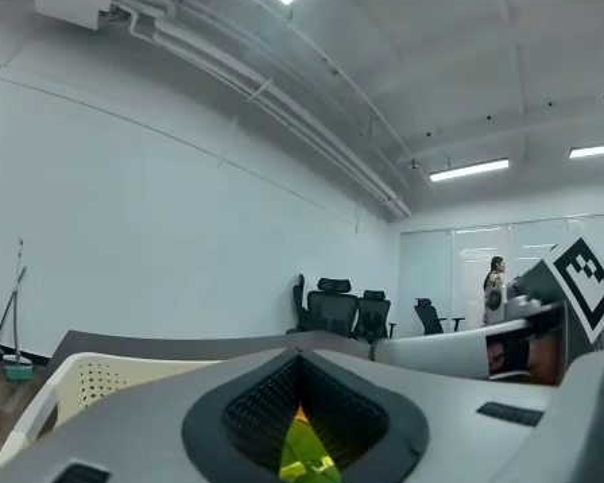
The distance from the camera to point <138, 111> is 135 cm.
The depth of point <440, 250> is 348 cm.
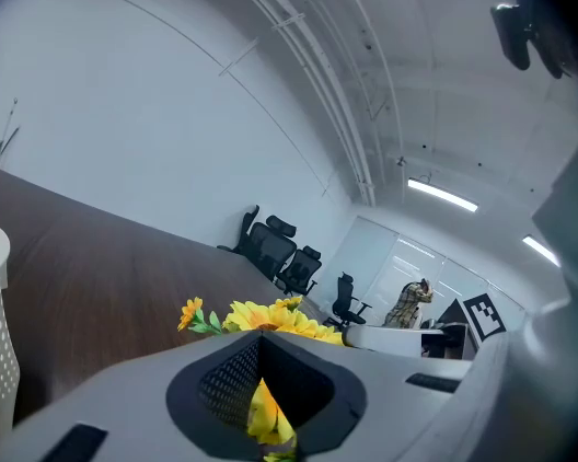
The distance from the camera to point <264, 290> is 60 cm.
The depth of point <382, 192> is 383 cm.
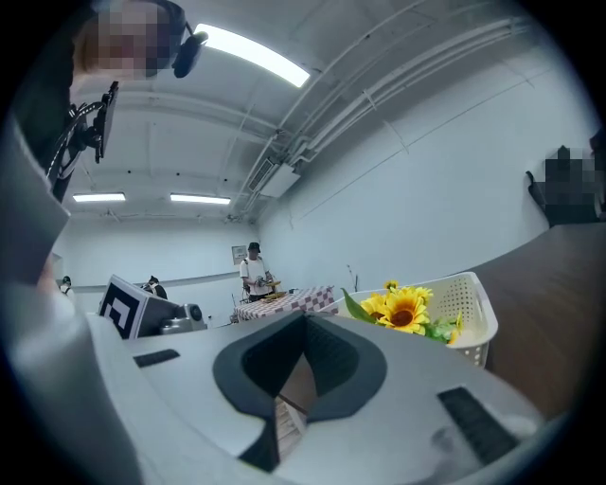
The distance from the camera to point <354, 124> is 193 cm.
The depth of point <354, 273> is 214 cm.
